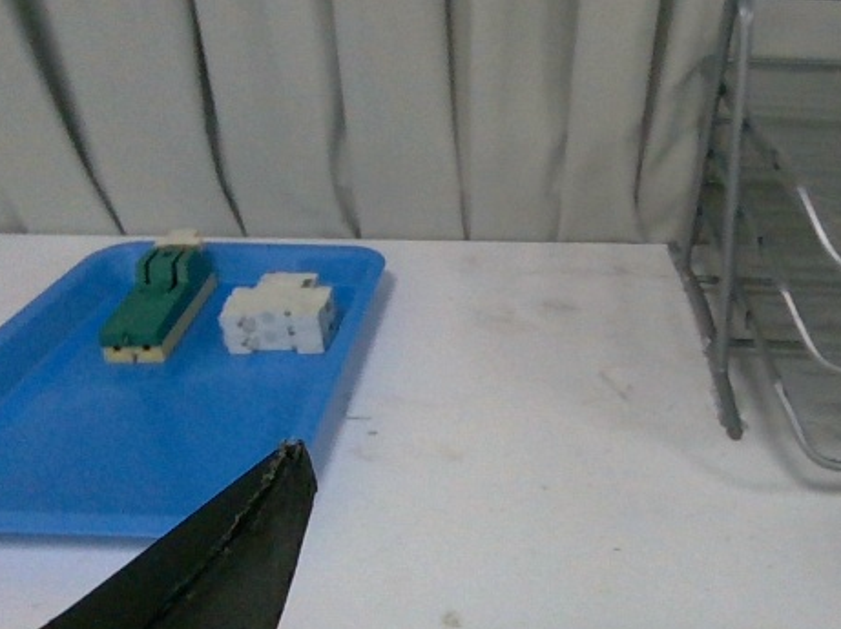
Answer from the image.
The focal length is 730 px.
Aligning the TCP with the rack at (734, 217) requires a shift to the right.
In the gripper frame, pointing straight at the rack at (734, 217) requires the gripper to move down.
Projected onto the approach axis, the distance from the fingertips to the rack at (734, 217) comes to 39 centimetres.
